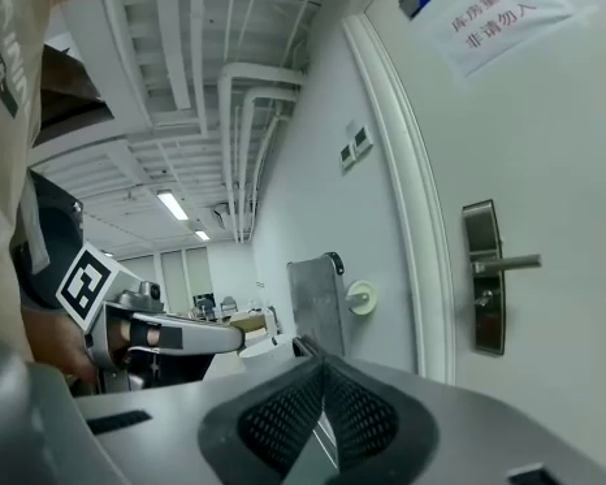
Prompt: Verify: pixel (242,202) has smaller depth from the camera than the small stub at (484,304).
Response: no

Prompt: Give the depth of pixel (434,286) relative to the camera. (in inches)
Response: about 16.7 in

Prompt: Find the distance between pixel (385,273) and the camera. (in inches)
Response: about 24.4 in

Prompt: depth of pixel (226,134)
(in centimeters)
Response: about 157.9 cm

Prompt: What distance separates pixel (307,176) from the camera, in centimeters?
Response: about 123.3 cm

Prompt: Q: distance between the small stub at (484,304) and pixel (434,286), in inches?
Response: about 5.3 in

